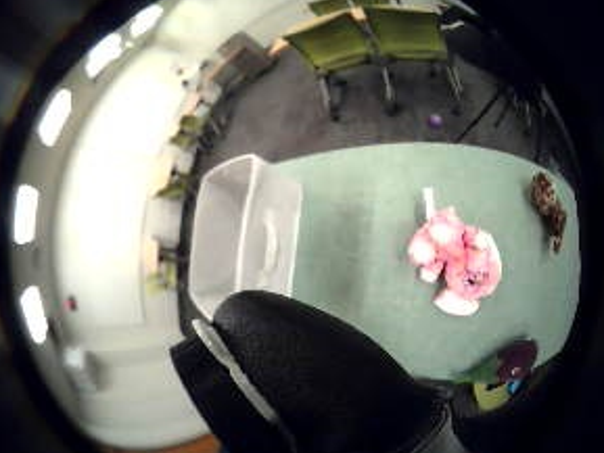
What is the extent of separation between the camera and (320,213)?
1.203 feet

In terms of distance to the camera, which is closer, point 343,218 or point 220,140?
point 343,218

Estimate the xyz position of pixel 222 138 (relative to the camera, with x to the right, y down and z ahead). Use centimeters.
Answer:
(-128.0, -148.3, 226.5)

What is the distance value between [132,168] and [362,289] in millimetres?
3419

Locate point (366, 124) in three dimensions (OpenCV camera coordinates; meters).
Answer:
(0.517, -0.770, 1.074)

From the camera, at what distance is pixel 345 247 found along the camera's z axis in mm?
328

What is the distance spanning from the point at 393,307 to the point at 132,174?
345.2 centimetres

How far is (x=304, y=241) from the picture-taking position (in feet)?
1.245

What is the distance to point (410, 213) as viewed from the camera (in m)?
0.271

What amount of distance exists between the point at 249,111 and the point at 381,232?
8.563 ft

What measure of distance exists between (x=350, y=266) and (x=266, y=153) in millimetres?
1611

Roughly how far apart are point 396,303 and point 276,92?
2.528m

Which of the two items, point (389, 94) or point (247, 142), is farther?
point (247, 142)

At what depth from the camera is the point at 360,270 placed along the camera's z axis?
1.005ft

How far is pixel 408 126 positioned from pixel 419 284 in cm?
115.8

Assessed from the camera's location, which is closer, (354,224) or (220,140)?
(354,224)

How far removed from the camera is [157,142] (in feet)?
6.503

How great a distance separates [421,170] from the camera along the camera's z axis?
268 millimetres

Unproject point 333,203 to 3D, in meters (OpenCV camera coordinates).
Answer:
(0.069, -0.050, 0.354)

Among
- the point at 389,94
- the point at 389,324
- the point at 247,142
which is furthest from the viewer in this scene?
the point at 247,142

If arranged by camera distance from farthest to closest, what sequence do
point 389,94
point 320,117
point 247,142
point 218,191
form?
point 247,142 → point 320,117 → point 389,94 → point 218,191

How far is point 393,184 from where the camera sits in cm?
29.2

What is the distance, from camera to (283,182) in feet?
1.081
